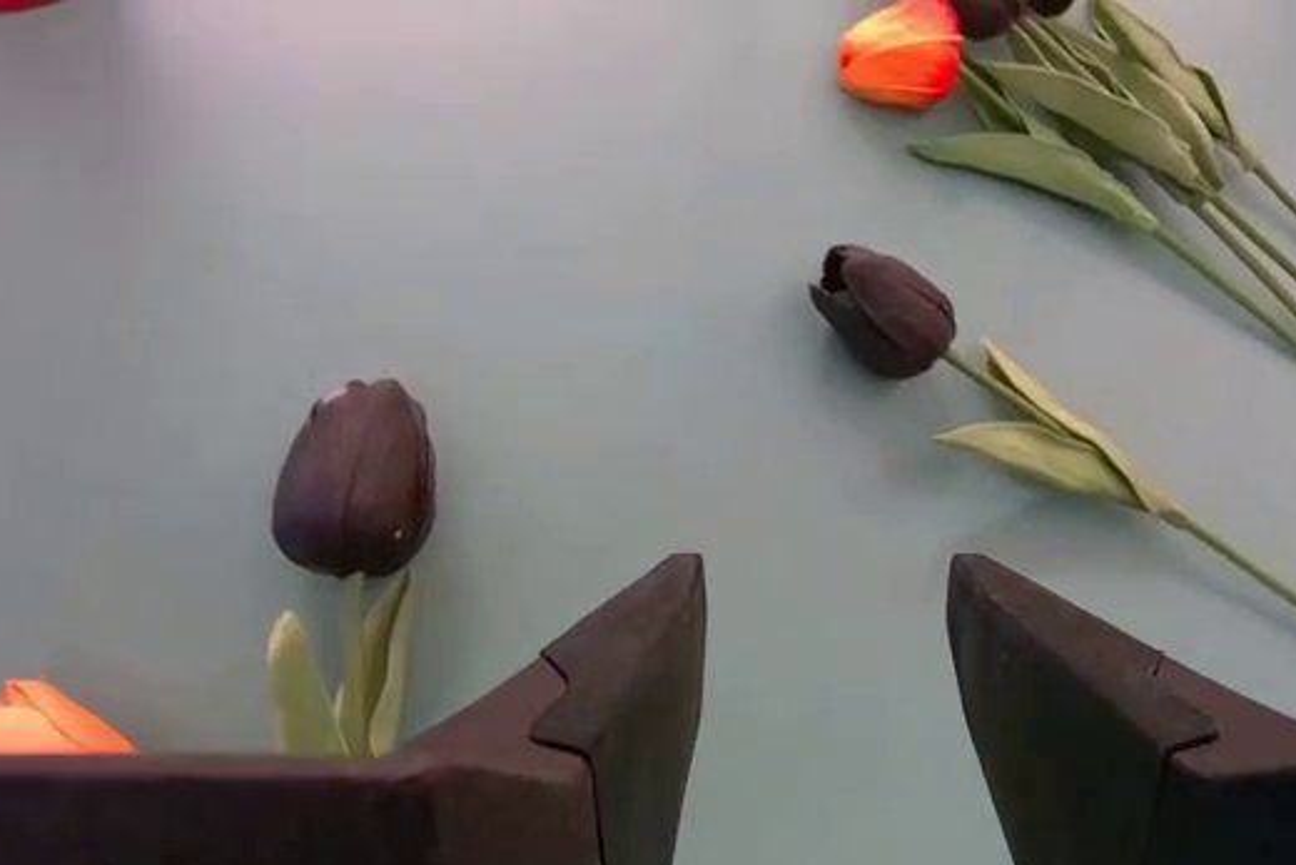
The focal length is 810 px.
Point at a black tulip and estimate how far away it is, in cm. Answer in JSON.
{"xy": [355, 487], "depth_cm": 18.2}
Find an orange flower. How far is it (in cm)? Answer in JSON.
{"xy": [903, 41], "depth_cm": 27.7}
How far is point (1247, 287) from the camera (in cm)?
33.5
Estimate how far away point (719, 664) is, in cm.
22.4
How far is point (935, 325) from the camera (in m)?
0.244
